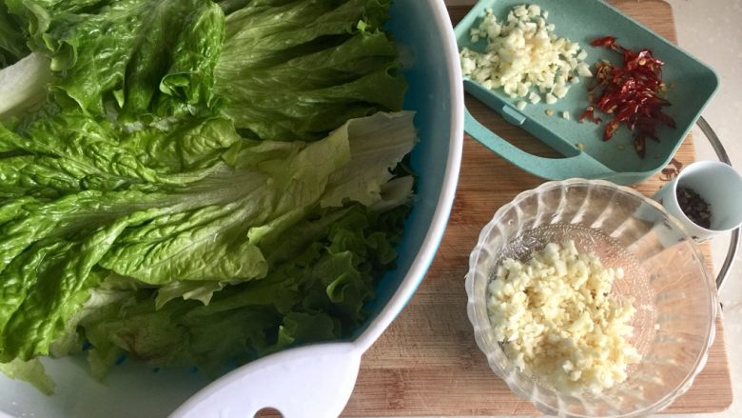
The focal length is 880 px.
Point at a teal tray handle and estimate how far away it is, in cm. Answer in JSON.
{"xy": [533, 160], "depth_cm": 54.2}
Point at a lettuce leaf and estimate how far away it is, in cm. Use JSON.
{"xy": [264, 302], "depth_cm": 44.8}
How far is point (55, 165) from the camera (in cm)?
43.0
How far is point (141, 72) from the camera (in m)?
0.438
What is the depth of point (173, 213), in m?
0.446
